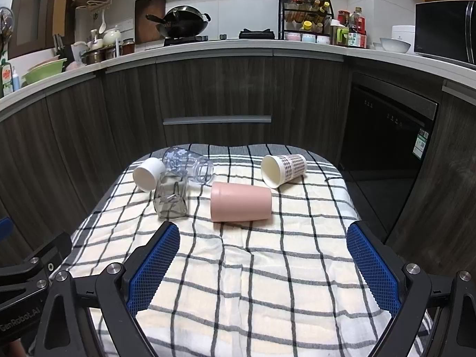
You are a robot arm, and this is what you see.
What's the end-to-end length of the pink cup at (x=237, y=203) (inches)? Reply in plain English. Looks like 4.3 inches.
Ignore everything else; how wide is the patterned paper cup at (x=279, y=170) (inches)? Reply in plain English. Maybe 2.4 inches.
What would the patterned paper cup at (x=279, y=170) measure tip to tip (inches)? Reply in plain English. I make the patterned paper cup at (x=279, y=170) about 4.2 inches.
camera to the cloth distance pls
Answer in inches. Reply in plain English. I'd say 10.3 inches.
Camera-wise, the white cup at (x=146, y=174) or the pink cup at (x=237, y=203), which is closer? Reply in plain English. It's the pink cup.
